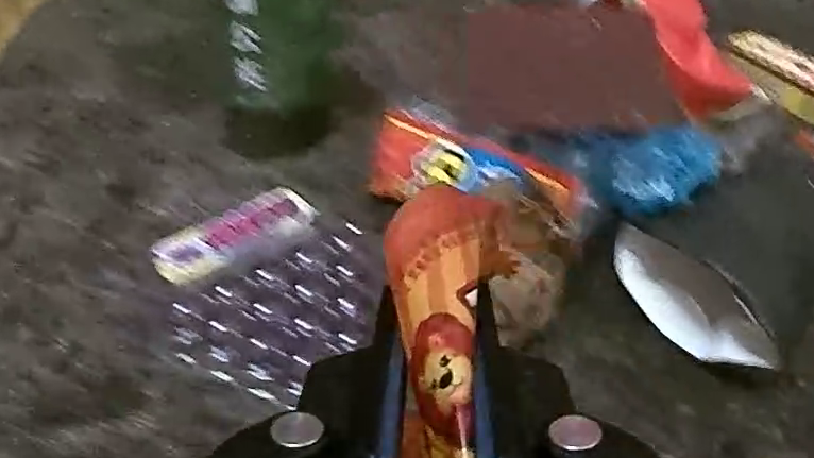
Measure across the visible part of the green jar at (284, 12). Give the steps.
Actual size: about 4.9 cm
Endpoints: (222, 15), (329, 11)
Size in the image = sqrt((329 - 222)^2 + (15 - 11)^2) = 107 px
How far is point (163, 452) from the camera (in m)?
0.174
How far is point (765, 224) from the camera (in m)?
0.209
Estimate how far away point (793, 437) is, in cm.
18.5
